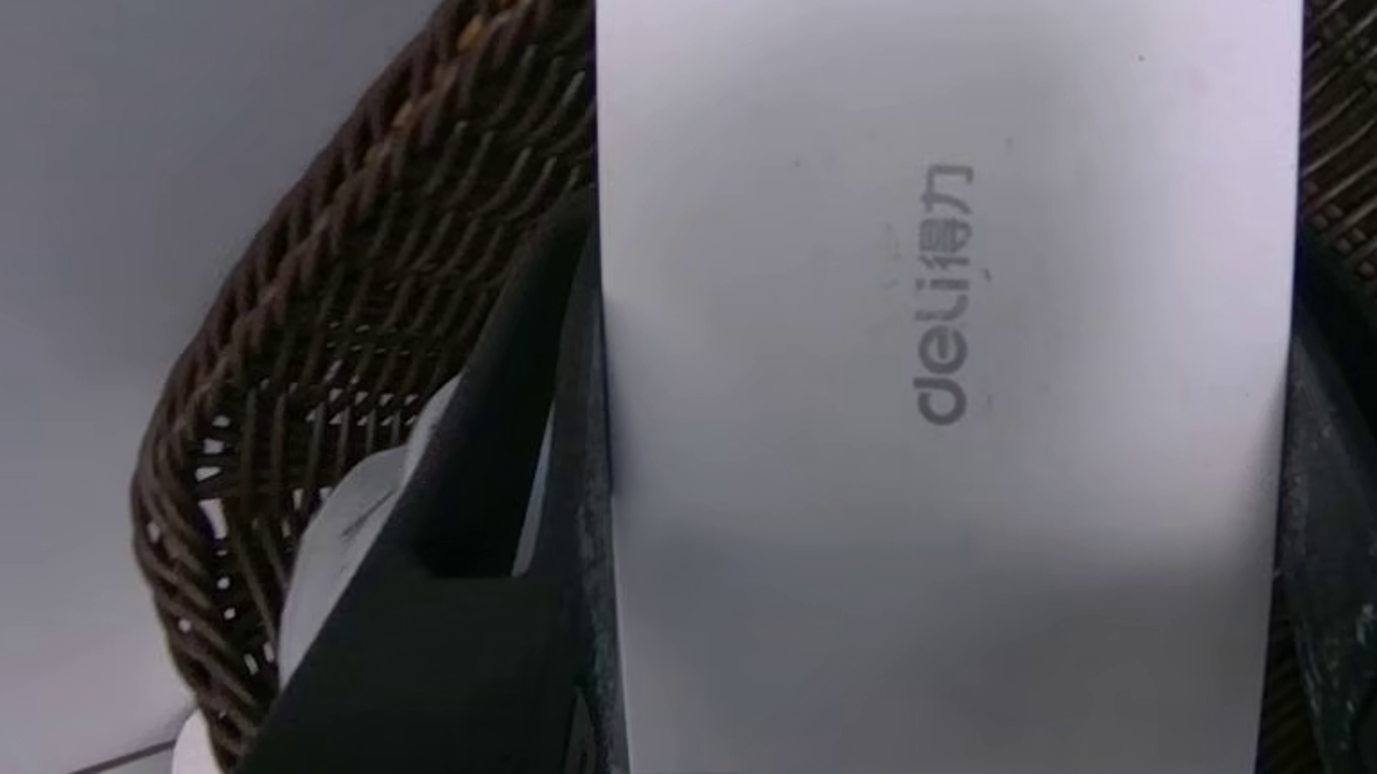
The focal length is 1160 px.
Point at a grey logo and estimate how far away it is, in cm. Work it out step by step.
Position in the image: (943, 232)
Opposite edges: (938, 424), (946, 164)
Size in the image = √((946 - 938)² + (424 - 164)²) = 260 px
Actual size ≈ 2.5 cm
Distance = focal length · actual size / size in the image = 1160 · 2.5 / 260 = 11.2 cm
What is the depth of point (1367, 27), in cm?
21.4
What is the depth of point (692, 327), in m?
0.110
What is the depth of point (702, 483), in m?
0.112
